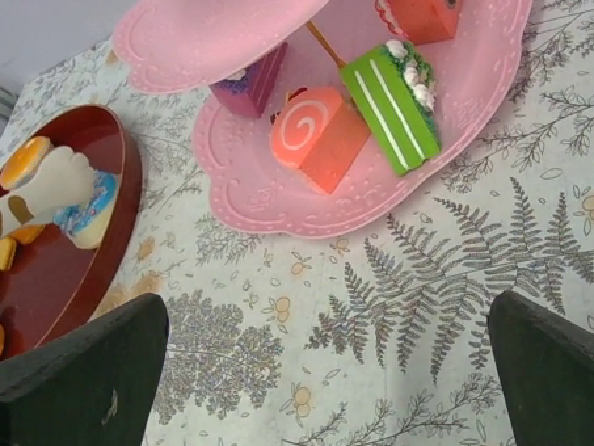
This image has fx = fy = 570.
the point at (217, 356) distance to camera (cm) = 36.2
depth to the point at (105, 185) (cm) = 49.1
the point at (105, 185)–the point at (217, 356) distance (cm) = 20.6
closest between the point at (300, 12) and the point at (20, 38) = point at (300, 12)
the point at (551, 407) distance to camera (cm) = 10.5
